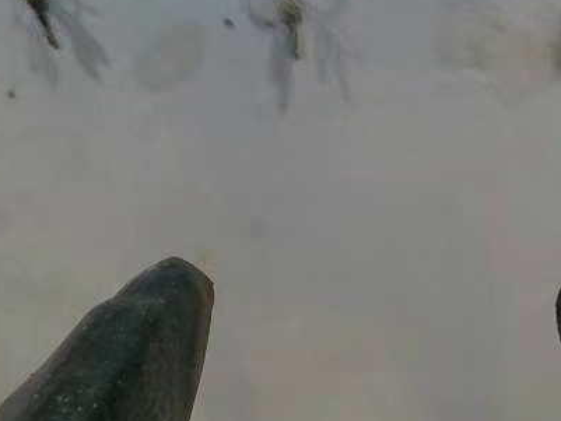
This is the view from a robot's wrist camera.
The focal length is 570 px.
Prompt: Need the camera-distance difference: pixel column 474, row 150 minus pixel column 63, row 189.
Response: -16.2 centimeters

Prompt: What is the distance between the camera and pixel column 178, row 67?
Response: 48.1 centimeters

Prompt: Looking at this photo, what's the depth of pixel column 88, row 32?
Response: 49.4 centimeters

